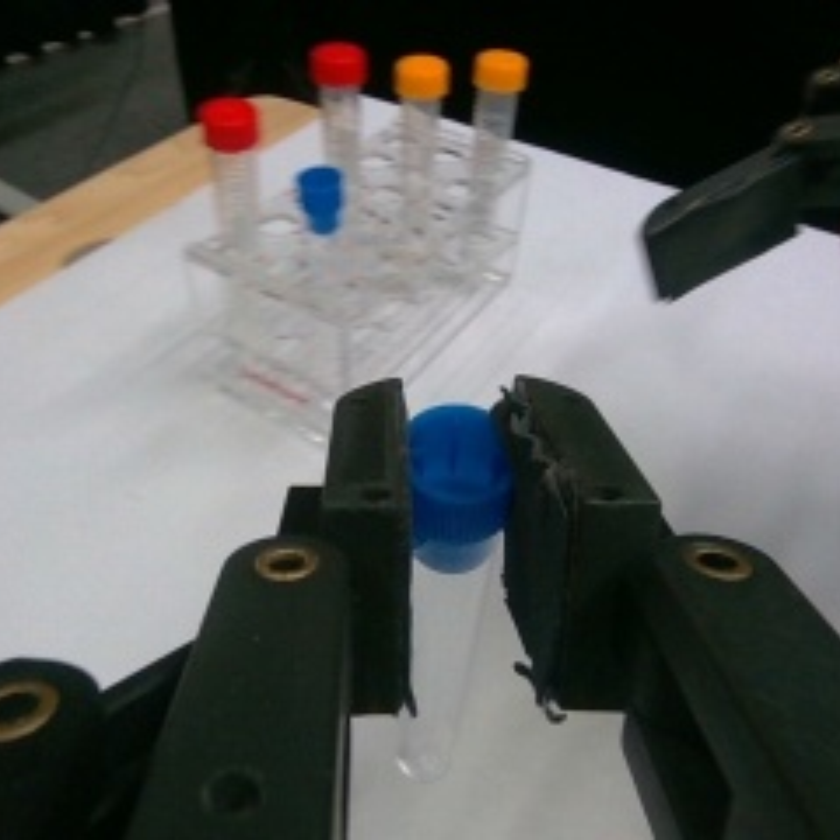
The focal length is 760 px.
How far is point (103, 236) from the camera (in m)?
0.47
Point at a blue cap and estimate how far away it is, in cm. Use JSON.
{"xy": [460, 463], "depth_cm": 9.3}
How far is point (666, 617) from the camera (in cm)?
6.7
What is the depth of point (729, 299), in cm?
41.0
